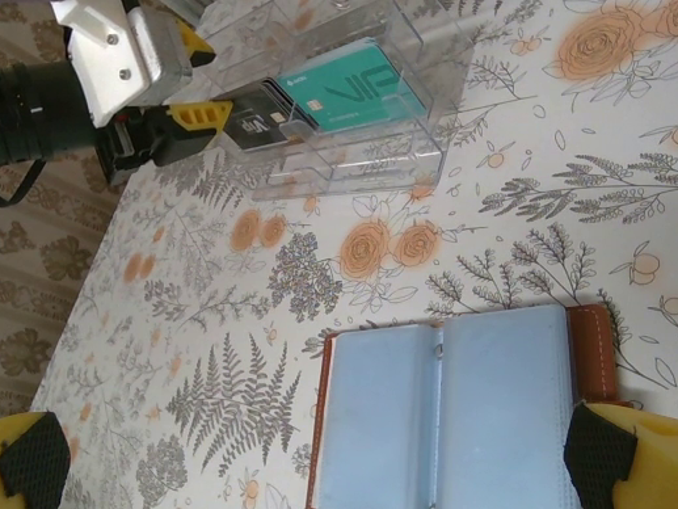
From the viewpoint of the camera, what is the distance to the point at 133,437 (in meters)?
0.441

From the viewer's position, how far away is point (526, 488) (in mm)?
197

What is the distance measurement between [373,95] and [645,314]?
18.5 centimetres

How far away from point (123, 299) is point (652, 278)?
51.4 centimetres

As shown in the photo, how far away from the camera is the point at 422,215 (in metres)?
0.309

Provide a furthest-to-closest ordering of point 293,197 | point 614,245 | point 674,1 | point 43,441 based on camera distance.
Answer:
point 293,197 > point 674,1 > point 614,245 > point 43,441

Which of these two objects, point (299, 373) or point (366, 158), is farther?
point (366, 158)

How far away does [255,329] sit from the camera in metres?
0.380

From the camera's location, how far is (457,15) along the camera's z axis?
35.7 centimetres

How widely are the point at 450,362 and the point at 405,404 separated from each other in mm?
31

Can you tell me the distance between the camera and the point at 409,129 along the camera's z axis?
0.331 m

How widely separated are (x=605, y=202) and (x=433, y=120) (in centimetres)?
13.0

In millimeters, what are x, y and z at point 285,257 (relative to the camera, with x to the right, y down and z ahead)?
(-41, 2, 388)

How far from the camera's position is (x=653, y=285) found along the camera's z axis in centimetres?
21.1

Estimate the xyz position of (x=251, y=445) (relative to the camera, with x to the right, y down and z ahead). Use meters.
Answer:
(-0.058, 0.124, 0.335)

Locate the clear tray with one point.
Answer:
(335,121)

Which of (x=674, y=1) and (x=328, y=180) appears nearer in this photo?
(x=674, y=1)

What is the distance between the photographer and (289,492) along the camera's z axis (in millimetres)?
299
